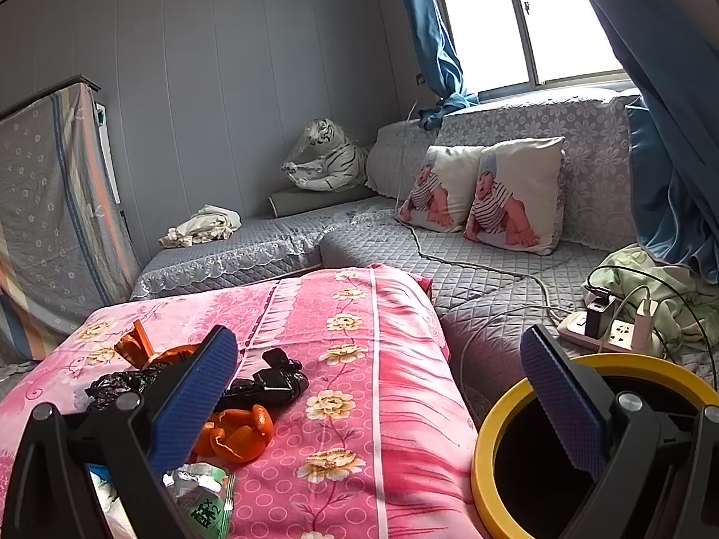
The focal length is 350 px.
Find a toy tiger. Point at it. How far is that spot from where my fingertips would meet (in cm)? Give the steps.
Where the fingertips would meet: at (383, 324), depth ≈ 12.9 cm
Toy tiger: at (338, 169), depth ≈ 240.1 cm
Forward = object depth − fingertip depth = 240.1 − 12.9 = 227.2 cm
Right of the fingertips ≈ -29.2 cm
Down from the fingertips ≈ -43.7 cm
Straight-line distance = √(forward² + right² + down²) = √(227.2² + (-29.2)² + (-43.7)²) = 233.2 cm
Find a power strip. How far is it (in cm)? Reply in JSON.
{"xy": [616, 341], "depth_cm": 45.0}
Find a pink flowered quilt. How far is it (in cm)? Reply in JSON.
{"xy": [359, 486], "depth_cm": 21.4}
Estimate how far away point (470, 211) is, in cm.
127.5
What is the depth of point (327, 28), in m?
2.447
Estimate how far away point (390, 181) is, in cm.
223.5
